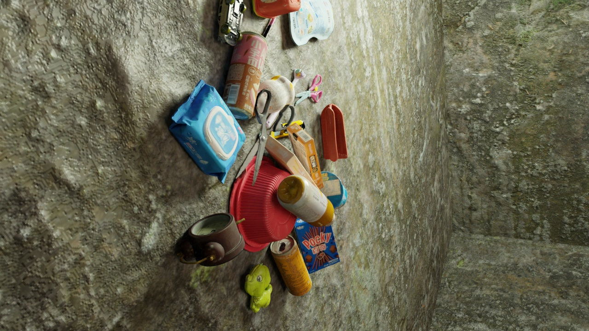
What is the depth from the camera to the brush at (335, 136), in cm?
108.6
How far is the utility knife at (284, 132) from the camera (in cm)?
91.0
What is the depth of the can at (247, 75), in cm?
73.7
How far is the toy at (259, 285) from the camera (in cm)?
84.0
